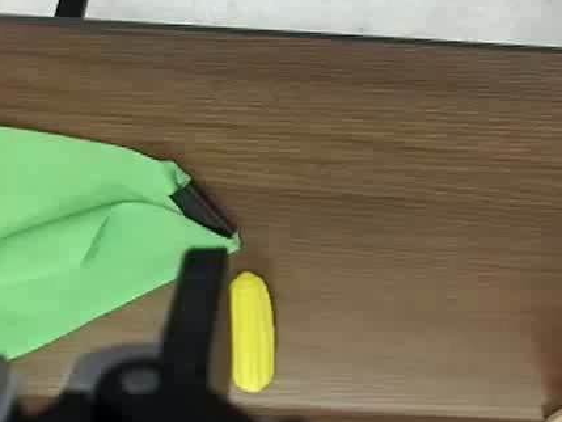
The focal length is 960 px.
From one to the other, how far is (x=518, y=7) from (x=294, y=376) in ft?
2.477

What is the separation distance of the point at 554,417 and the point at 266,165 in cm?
27.8

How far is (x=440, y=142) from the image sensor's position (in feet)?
2.073

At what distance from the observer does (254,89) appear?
2.072 ft

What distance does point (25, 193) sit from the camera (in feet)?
2.231

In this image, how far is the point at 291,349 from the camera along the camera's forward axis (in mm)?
704

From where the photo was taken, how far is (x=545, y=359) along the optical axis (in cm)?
68.7

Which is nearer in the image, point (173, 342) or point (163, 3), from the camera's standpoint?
point (173, 342)

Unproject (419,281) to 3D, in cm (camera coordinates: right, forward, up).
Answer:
(9.8, 67.3, -4.9)

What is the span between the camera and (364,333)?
69.3cm

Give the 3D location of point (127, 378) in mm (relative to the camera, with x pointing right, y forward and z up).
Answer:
(-18, 115, -20)

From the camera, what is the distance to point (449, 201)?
0.647 m

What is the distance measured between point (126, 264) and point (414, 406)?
0.236m

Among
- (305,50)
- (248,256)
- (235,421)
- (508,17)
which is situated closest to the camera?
(235,421)

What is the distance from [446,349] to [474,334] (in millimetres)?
24

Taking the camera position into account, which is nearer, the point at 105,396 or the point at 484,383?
the point at 105,396

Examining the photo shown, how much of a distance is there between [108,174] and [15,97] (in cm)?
8.0

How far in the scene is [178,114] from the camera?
25.30 inches

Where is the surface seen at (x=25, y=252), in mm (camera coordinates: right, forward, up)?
(-179, 691, -29)

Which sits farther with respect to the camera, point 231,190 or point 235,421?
point 231,190

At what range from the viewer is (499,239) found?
0.654 metres

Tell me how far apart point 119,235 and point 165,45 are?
0.139 metres

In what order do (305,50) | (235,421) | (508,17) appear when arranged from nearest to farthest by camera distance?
1. (235,421)
2. (305,50)
3. (508,17)
